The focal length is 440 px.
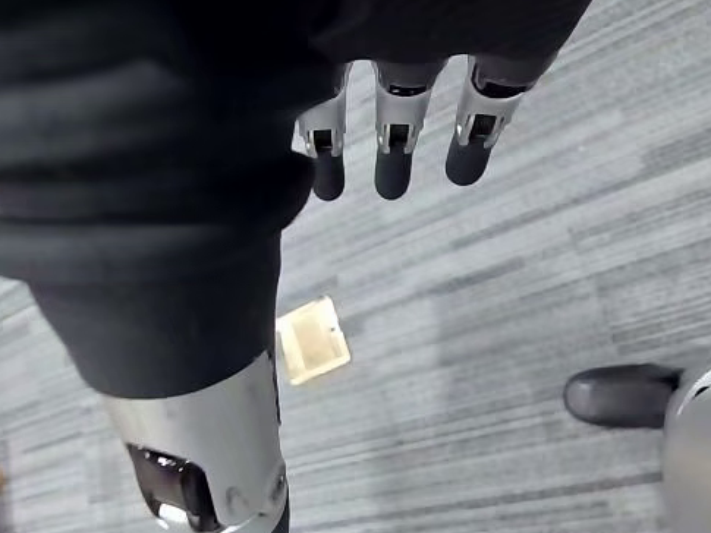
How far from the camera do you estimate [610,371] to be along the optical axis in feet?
1.724

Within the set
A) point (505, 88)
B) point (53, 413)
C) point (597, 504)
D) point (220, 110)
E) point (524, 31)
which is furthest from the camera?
point (53, 413)

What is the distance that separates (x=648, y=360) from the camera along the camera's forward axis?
520 mm

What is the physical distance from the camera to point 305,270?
0.720 m

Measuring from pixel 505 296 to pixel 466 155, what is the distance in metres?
0.460

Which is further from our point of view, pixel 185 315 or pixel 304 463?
pixel 304 463

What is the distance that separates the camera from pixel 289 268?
2.414 feet

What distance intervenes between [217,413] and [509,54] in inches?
3.12

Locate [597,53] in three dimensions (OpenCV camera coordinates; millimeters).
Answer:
(321, -283, 614)

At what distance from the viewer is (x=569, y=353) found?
0.551 metres

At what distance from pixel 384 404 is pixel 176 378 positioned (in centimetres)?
58.5

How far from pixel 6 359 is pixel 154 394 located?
1.260m

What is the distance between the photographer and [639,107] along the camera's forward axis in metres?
0.579

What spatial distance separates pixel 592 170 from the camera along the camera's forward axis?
1.918 feet

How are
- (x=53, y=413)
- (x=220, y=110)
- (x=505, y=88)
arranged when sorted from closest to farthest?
(x=220, y=110) < (x=505, y=88) < (x=53, y=413)

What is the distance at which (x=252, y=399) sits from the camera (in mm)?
82

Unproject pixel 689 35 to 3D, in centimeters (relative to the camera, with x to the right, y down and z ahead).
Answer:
(41.6, -28.7, 57.4)

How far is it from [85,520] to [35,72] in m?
1.035

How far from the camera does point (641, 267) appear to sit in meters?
0.542

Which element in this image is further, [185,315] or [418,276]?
[418,276]

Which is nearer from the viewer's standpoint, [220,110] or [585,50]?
[220,110]

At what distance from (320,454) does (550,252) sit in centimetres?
43.2

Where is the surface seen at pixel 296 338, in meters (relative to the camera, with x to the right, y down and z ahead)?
(-0.095, 0.117, 0.700)
